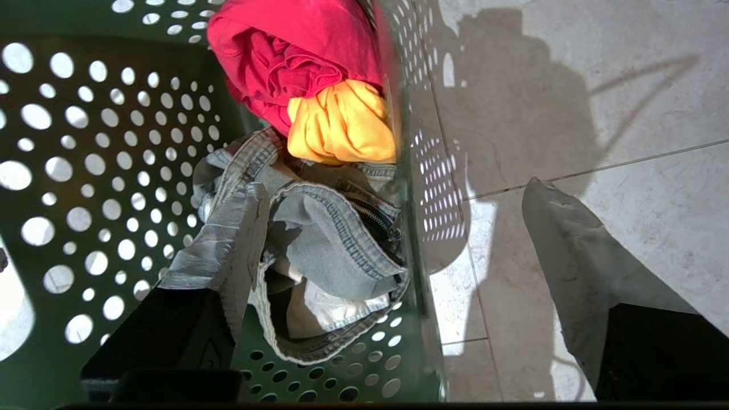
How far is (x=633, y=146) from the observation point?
1.423 ft

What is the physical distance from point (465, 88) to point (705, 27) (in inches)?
10.36

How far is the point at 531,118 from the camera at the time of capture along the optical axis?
17.58 inches

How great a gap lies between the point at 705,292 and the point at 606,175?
0.651 ft

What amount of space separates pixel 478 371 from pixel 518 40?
447 millimetres

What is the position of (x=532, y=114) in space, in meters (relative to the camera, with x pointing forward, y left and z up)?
(0.446, -0.207, 0.110)

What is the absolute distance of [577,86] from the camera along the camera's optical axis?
431mm

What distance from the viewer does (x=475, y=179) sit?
47.2cm

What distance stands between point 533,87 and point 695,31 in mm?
176

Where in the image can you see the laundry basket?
(102, 171)

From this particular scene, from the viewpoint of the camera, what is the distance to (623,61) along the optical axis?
0.418 meters

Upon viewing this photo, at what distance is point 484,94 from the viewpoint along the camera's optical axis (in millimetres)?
450

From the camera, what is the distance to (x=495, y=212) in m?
0.477

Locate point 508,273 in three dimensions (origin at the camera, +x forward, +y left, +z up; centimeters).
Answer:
(49.1, -19.6, -9.4)

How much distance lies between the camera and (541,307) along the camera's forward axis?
49.4 cm
